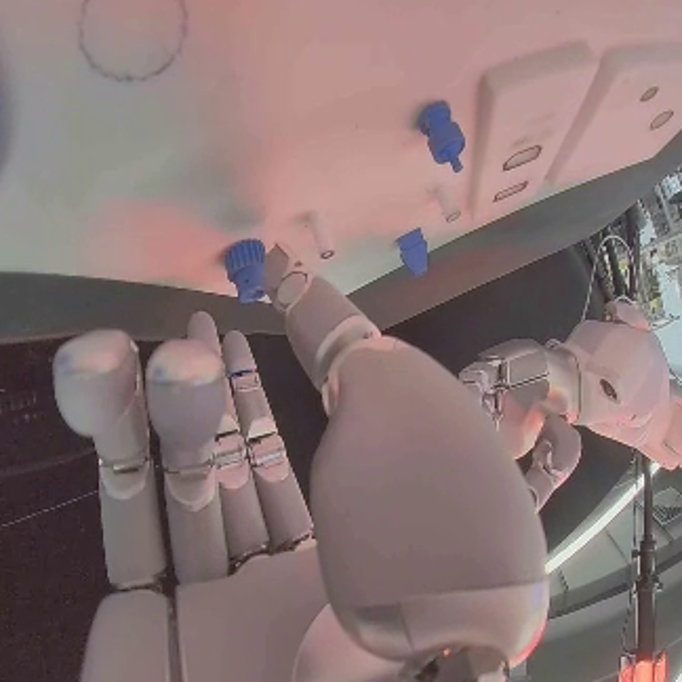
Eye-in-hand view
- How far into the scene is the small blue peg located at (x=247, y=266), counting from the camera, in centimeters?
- roughly 13.6 centimeters
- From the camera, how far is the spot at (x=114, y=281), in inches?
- roughly 4.4 inches
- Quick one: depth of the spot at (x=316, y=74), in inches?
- roughly 2.8 inches
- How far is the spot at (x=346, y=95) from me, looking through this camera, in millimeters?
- roughly 83 millimeters
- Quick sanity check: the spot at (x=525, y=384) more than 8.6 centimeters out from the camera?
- yes
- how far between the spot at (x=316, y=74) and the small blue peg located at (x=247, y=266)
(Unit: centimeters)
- roughly 8.3 centimeters
